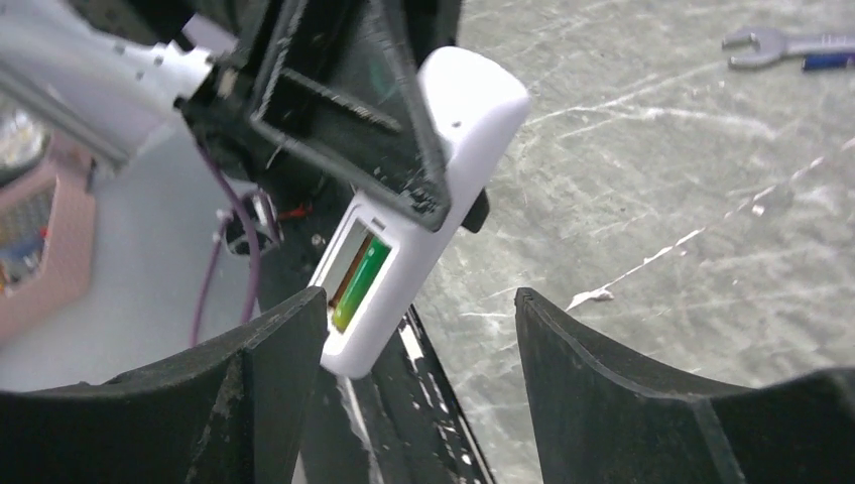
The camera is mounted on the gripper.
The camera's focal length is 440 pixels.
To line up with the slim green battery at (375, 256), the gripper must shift left.
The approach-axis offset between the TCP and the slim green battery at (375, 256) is 2.3 centimetres.
